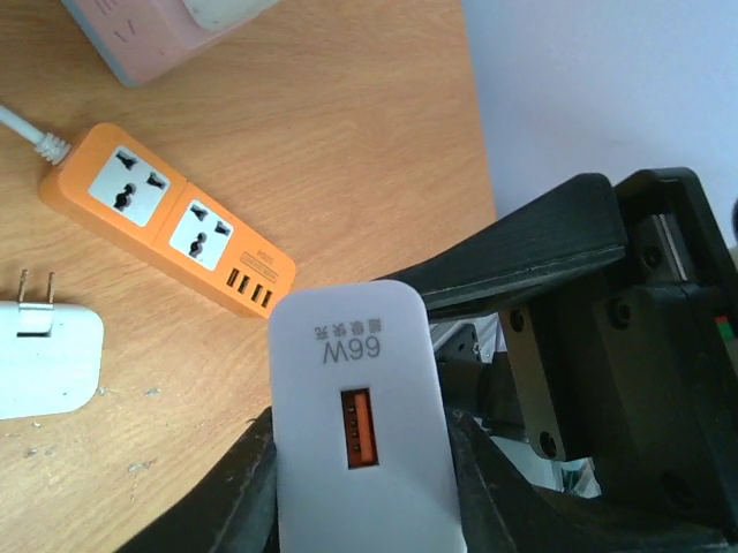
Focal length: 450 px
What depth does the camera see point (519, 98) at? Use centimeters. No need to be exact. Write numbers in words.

Sixty-five centimetres

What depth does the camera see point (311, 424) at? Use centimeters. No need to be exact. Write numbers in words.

Eight centimetres

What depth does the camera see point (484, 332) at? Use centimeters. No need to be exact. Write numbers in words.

Sixty-four centimetres

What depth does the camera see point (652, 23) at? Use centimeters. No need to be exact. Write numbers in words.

Fifty-three centimetres

